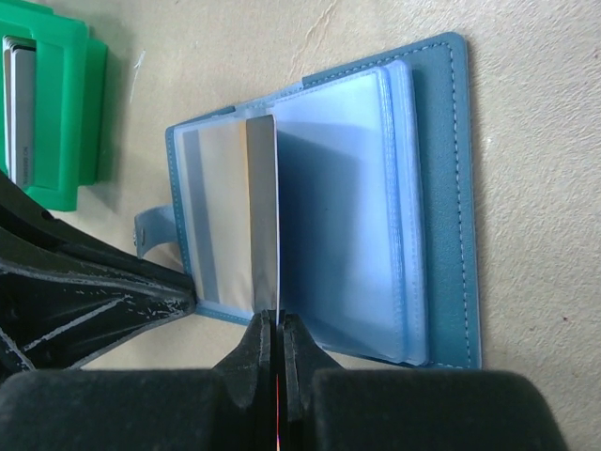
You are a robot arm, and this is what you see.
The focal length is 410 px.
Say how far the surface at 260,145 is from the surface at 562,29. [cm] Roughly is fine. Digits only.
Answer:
10
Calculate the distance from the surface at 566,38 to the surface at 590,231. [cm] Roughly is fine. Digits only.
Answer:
5
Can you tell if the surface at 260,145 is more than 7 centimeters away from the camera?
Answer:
Yes.
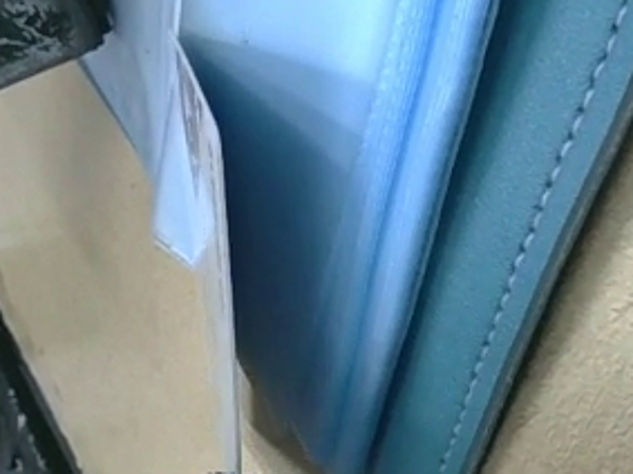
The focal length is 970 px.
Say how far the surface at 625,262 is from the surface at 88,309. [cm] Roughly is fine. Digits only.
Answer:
21
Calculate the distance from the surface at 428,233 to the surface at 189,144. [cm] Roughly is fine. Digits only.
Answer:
6
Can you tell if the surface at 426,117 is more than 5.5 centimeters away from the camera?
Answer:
Yes.
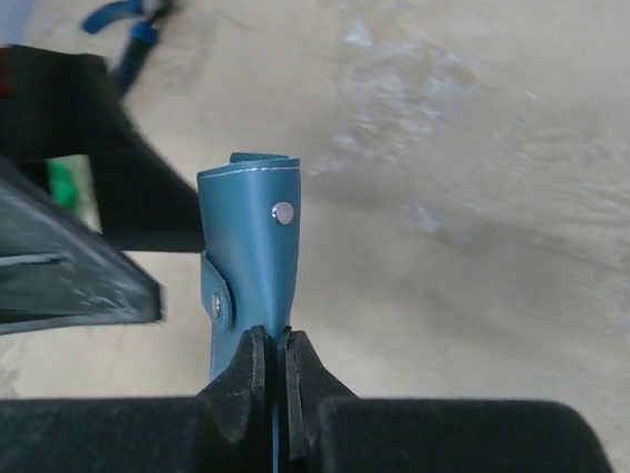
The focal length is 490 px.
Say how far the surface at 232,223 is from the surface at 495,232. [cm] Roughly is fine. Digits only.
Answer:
16
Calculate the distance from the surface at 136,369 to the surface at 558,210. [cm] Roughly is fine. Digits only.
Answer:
33
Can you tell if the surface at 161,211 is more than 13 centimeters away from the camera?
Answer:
Yes.
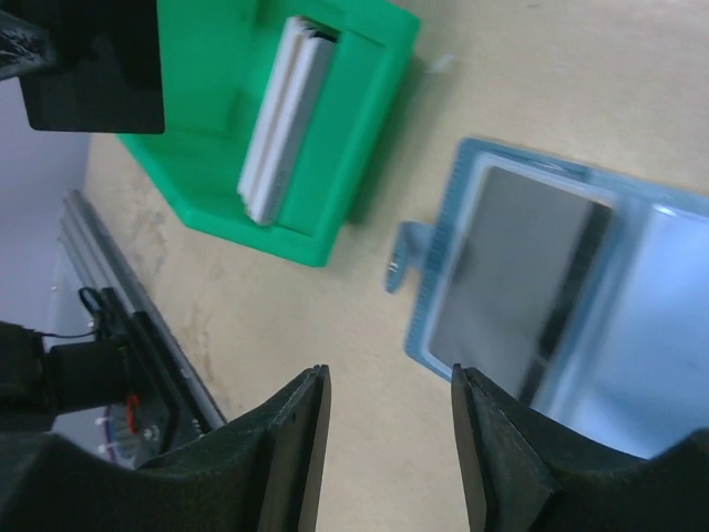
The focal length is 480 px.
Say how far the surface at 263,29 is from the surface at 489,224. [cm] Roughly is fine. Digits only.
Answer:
22
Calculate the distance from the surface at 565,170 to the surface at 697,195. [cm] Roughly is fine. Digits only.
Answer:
4
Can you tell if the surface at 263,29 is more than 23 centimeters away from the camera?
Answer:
Yes.
